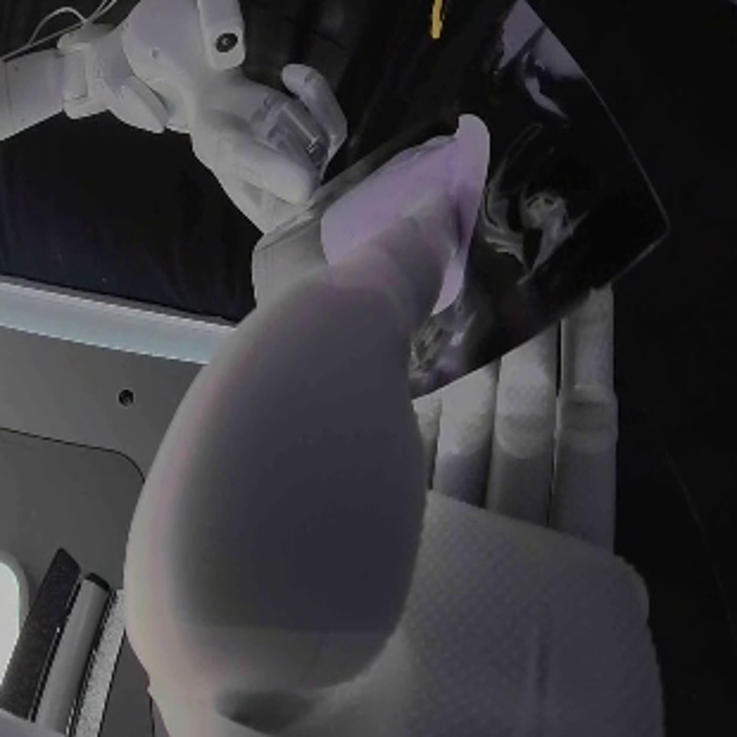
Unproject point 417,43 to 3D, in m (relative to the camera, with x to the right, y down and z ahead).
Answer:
(0.157, -0.816, 0.806)

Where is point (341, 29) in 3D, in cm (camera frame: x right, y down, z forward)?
(-9.1, -89.2, 82.9)

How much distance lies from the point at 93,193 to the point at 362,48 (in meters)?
1.099

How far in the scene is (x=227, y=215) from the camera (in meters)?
1.148

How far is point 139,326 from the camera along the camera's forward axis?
4.335ft

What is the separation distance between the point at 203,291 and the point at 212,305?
91 mm

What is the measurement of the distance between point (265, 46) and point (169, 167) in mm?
481

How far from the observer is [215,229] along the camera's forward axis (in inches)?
46.49

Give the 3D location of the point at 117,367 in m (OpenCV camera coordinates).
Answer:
(-1.131, 0.017, 1.204)

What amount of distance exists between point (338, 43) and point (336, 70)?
78mm

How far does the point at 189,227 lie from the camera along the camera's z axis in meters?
1.134

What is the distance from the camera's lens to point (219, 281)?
137.7 centimetres

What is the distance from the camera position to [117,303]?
128.5 centimetres

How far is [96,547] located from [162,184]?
3.721 feet

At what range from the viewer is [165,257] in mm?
1203

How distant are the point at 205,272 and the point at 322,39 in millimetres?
921

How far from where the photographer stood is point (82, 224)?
37.96 inches

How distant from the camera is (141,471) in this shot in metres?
1.110
